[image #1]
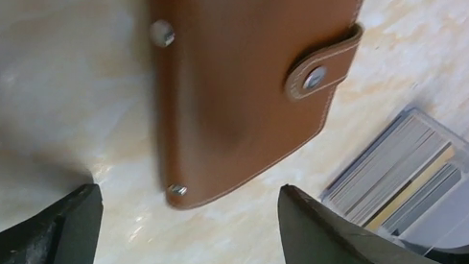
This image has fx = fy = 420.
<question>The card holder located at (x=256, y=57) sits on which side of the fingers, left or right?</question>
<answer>right</answer>
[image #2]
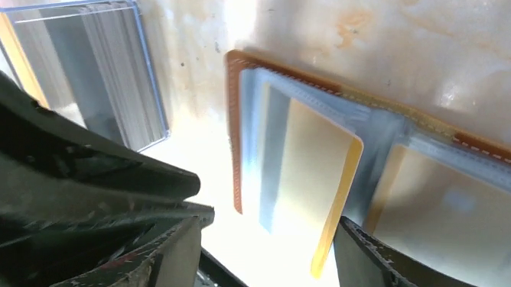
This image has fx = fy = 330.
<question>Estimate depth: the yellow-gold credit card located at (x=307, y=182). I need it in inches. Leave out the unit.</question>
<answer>5.8</answer>
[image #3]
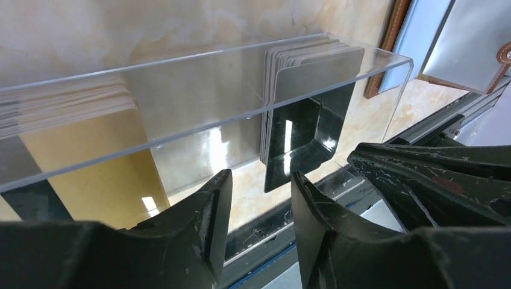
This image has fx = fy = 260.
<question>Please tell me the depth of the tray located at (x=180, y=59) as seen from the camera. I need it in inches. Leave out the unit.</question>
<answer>5.1</answer>
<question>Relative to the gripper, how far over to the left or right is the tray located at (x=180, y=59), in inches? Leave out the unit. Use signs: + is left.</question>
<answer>1.6</answer>
